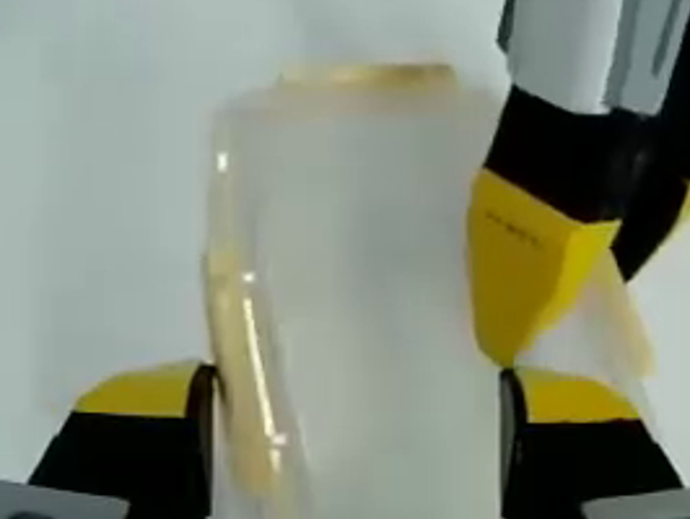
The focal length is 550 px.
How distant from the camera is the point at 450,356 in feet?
0.696

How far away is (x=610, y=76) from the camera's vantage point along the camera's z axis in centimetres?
7.9

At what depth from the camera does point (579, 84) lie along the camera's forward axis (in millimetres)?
81

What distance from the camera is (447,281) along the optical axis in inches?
8.91

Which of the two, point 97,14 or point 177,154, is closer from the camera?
point 177,154

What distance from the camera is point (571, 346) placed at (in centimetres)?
22.2

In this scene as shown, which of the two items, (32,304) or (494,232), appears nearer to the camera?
(494,232)

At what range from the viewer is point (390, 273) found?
0.732ft

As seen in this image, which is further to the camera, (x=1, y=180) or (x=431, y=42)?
(x=431, y=42)

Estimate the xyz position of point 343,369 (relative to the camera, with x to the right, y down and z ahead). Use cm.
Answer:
(-0.1, 4.2, 20.3)

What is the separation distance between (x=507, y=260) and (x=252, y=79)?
0.606 ft

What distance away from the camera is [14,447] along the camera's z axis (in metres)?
0.164

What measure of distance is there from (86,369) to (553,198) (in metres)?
0.166

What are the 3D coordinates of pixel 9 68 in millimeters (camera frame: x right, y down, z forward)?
(-172, -87, 229)

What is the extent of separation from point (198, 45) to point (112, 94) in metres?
0.053

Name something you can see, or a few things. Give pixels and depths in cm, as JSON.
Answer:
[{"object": "container", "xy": [354, 356], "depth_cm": 20.6}]

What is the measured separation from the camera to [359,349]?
207mm

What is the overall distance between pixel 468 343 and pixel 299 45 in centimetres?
17.1
